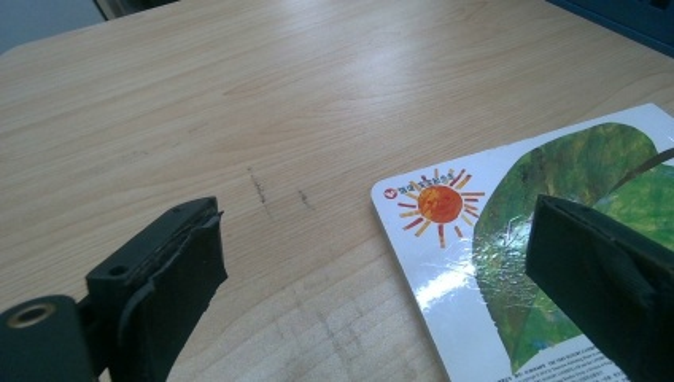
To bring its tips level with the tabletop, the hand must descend 2.4 inches.
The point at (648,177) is 0.6 inches above the tabletop.
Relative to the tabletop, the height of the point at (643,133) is 0.6 inches.
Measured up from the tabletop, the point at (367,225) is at 0.0 inches.
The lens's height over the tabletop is 6.2 inches.
